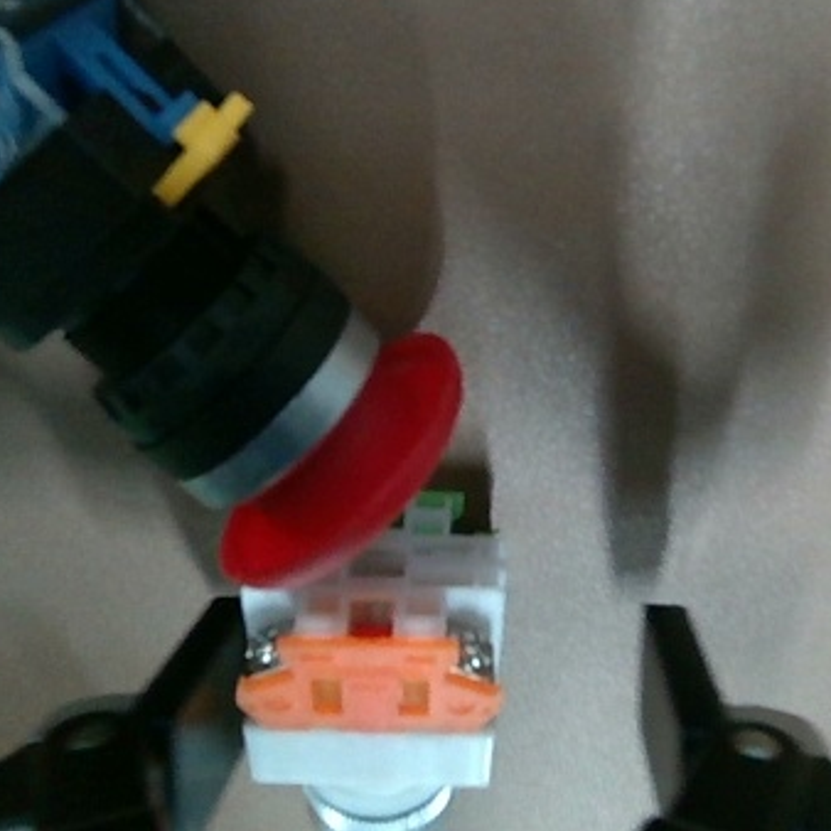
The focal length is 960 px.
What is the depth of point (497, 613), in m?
0.135
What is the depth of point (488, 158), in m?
0.116
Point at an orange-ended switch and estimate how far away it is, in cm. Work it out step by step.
Pixel: (347, 684)
Edges: (239, 681), (500, 686)
Span in pixels = sqrt((500 - 239)^2 + (686 - 681)^2) = 261 px
Physical span ≈ 3.6 cm
Distance from the camera = focal length * physical span / span in pixels = 960 * 3.6 / 261 = 13.2 cm
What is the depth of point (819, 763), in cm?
11.3
